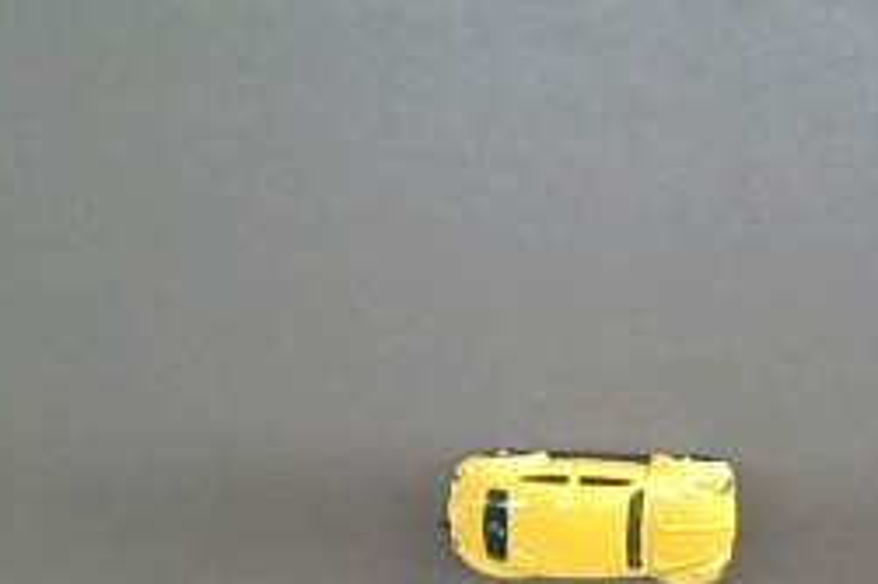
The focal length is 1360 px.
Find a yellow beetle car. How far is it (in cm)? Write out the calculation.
Location: (533, 512)
Endpoints: (449, 513), (736, 522)
Apparent size = √((736 - 449)² + (522 - 513)²) = 287 px
True size ≈ 10.0 cm
Distance from the camera = focal length × true size / apparent size = 1360 × 10.0 / 287 = 47.4 cm
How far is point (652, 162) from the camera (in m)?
0.482
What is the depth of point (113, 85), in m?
0.476
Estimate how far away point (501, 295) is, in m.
0.494
